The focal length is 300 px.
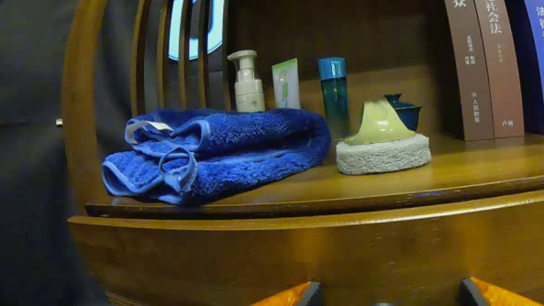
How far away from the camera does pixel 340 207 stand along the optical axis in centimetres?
14.8

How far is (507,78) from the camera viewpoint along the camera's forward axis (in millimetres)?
247

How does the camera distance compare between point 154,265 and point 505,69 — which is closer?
point 154,265

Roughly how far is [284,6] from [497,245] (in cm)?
55.4

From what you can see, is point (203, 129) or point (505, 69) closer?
point (203, 129)

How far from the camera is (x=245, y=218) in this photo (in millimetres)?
172

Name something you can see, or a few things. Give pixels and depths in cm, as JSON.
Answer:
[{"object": "blue towel", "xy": [216, 152], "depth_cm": 22.1}]

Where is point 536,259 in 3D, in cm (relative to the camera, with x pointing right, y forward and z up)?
(12.1, 9.3, -6.2)

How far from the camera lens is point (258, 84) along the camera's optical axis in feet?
1.509

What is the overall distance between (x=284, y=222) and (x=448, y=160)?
13.7 centimetres

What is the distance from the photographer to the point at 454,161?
187mm

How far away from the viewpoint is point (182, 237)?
16.5cm

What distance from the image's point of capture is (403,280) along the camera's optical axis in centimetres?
12.0

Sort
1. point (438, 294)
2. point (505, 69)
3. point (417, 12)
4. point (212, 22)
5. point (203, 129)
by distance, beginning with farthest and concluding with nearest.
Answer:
point (212, 22)
point (417, 12)
point (505, 69)
point (203, 129)
point (438, 294)

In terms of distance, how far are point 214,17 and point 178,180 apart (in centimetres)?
45.6

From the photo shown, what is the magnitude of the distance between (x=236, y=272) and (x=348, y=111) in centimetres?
33.0

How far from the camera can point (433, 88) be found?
426mm

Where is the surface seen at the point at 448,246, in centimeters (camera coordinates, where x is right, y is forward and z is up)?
(7.6, 11.1, -5.0)
